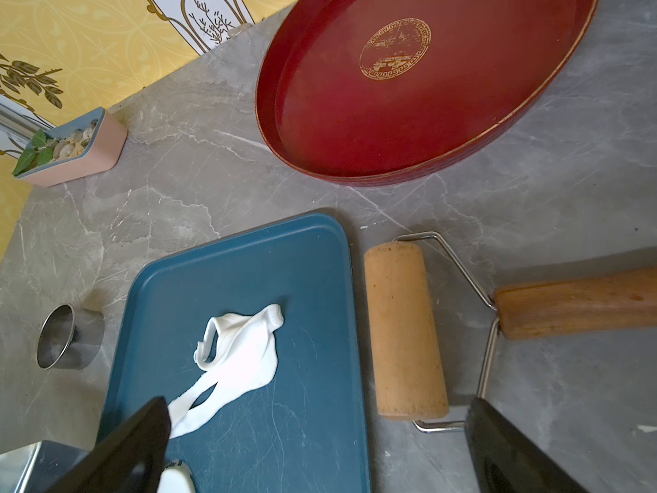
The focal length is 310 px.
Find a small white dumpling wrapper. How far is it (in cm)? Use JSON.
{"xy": [243, 367], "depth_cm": 25.1}
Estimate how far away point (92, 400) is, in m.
0.342
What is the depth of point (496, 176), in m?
0.222
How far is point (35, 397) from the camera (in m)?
0.395
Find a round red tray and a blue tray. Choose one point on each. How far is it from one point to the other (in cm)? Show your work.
Round red tray: at (414, 54), depth ≈ 29.3 cm
Blue tray: at (279, 452), depth ≈ 22.1 cm
Difference across the image ≈ 32.8 cm
Depth difference = 29.3 - 22.1 = 7.2 cm
Distance = √(difference across the image² + depth difference²) = √(32.8² + 7.2²) = 33.6 cm
